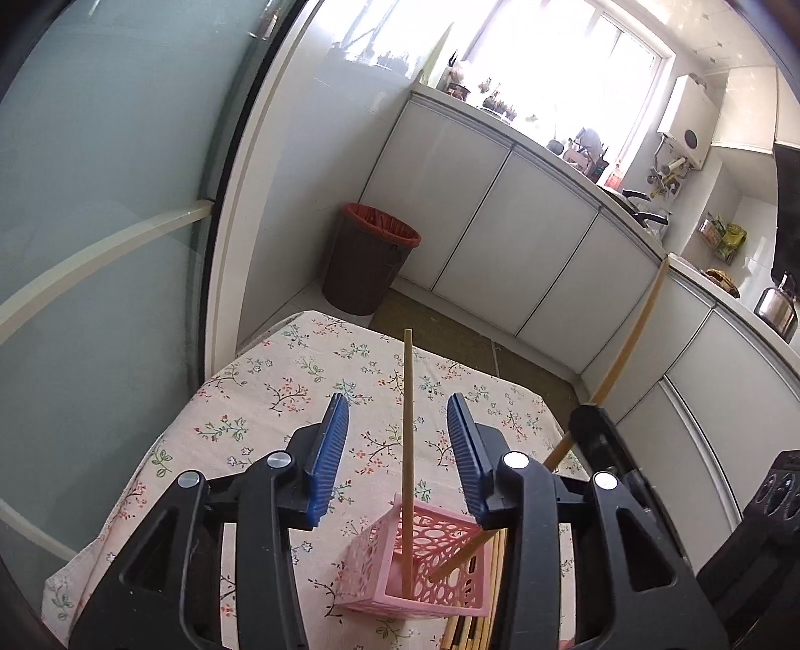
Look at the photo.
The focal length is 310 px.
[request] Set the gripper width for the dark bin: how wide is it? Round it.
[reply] roughly 8 in
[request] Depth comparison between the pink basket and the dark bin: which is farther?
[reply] the dark bin
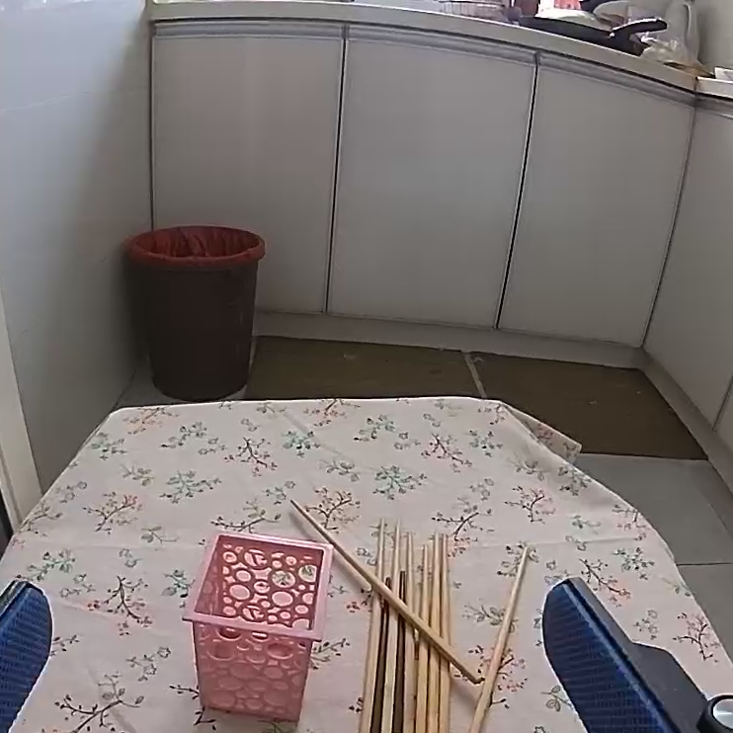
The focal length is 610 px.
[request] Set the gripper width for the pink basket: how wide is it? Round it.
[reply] roughly 3 in
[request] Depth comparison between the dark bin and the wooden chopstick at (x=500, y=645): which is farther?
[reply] the dark bin
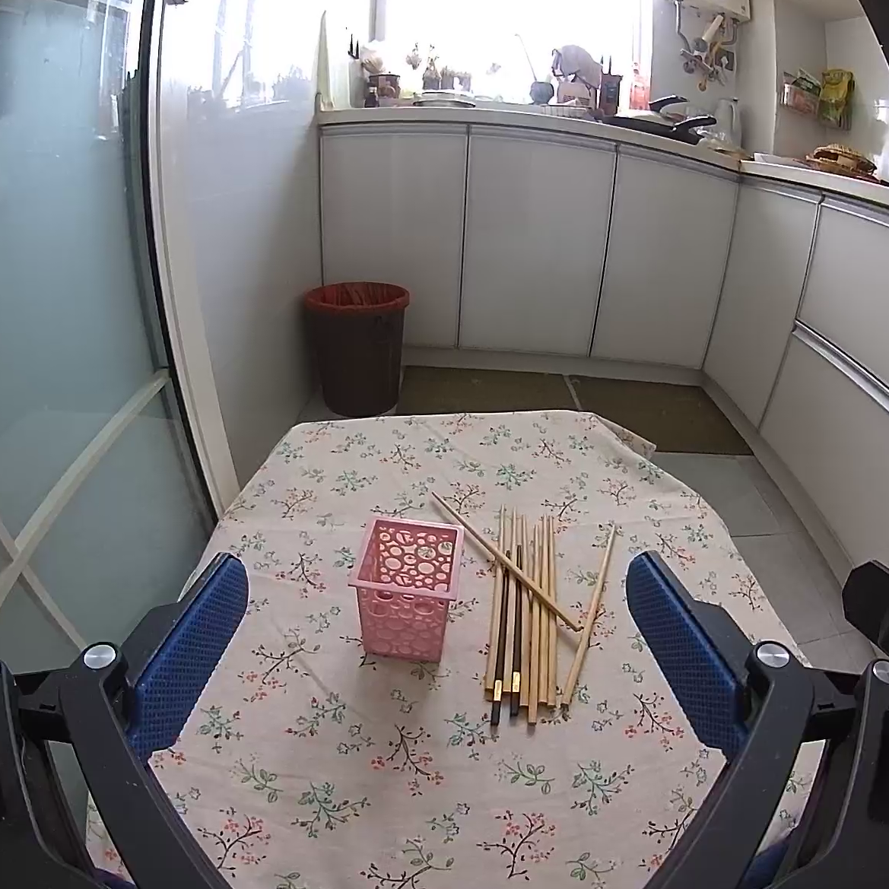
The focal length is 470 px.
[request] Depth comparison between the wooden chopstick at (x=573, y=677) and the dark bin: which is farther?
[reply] the dark bin
